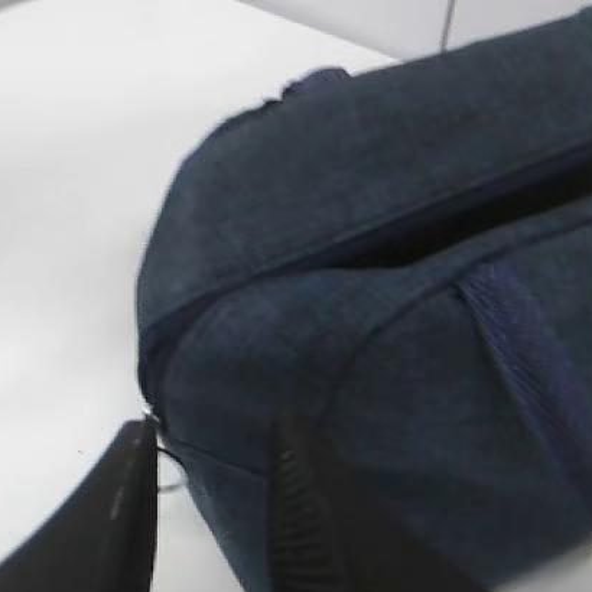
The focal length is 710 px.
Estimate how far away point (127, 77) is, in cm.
65.2
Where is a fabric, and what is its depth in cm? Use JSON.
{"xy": [263, 318], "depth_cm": 19.6}
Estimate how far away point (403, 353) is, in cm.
18.9
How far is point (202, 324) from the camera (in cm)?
20.3
